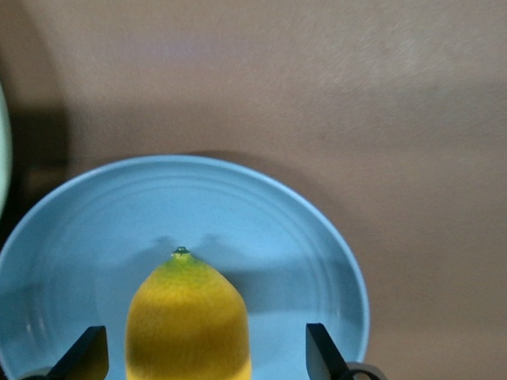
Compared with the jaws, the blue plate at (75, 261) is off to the left.
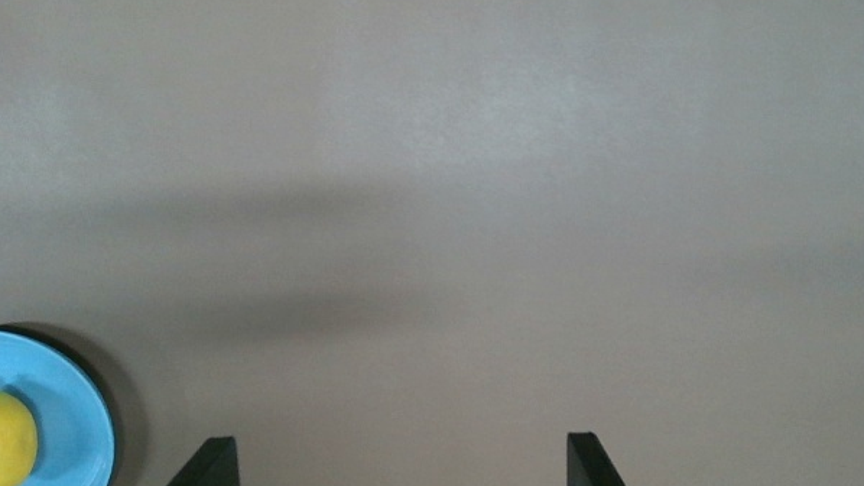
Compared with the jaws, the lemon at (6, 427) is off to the left.
